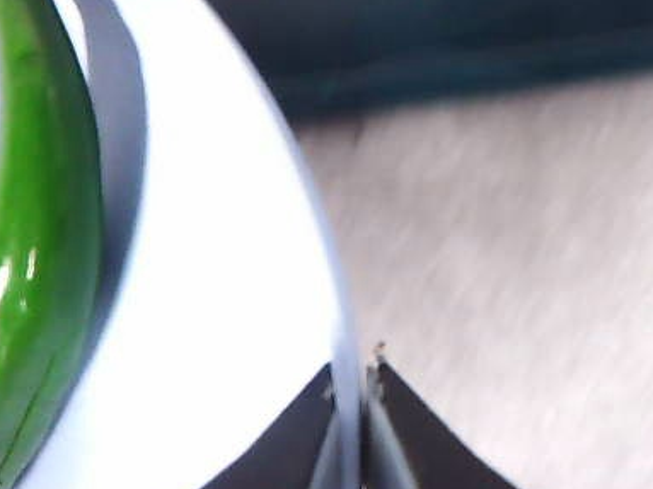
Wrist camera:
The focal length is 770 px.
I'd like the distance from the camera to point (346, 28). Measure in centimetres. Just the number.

23.8

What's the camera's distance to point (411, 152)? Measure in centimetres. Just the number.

23.5

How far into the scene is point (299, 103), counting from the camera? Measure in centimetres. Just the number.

24.6

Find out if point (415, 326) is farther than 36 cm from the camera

no

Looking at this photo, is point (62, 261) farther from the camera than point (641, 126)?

no

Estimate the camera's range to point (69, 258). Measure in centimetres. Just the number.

15.4

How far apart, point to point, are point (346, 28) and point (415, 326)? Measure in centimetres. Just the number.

9.6

